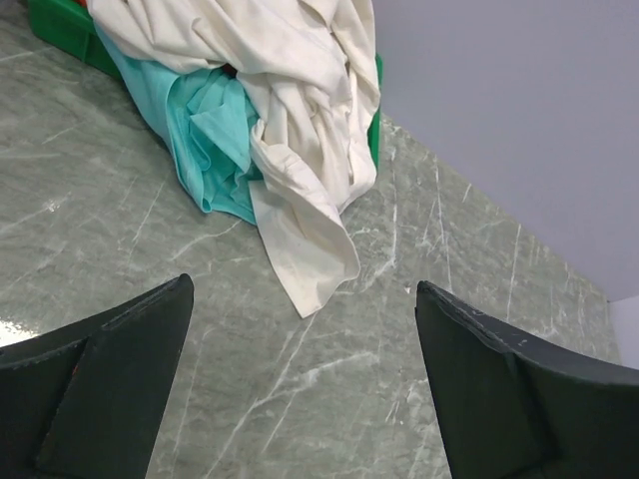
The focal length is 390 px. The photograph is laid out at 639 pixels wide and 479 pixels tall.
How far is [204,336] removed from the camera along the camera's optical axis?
0.33 meters

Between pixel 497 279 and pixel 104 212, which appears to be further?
pixel 497 279

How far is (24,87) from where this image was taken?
0.32 meters

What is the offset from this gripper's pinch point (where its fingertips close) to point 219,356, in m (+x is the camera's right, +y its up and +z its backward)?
(-0.078, -0.080, -0.182)

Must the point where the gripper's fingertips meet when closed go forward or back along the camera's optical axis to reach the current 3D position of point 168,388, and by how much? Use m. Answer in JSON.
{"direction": "back", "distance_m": 0.022}

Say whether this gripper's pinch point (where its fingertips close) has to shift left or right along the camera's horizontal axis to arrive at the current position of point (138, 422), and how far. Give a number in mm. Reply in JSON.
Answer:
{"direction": "left", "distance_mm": 44}

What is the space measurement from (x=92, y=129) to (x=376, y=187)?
0.35 m

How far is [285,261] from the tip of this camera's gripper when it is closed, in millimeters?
252

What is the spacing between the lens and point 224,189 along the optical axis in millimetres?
385

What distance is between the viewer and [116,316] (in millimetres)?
101

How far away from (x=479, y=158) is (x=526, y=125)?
3.52 inches

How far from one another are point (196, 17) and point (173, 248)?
188 mm

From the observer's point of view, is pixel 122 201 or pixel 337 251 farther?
pixel 337 251

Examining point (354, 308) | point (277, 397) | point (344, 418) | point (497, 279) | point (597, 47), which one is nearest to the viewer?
point (277, 397)

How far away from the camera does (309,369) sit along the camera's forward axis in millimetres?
376

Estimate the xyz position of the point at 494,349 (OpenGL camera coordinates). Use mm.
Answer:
(38, -23, -83)

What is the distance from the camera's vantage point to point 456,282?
56.8 centimetres

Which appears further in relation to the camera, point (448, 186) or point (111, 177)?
point (448, 186)

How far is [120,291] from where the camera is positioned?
0.31 metres

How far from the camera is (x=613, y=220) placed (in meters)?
0.71

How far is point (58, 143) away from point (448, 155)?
57.4 cm

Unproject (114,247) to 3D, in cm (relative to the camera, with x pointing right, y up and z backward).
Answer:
(-16.6, -0.5, -31.7)

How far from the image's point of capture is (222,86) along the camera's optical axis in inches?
13.40

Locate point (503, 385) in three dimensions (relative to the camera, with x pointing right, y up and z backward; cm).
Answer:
(3.8, -2.9, -7.8)

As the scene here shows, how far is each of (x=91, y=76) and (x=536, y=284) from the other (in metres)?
0.74

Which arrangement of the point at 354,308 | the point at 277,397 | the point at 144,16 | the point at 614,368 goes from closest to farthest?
1. the point at 614,368
2. the point at 144,16
3. the point at 277,397
4. the point at 354,308

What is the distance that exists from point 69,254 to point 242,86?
19.9 centimetres
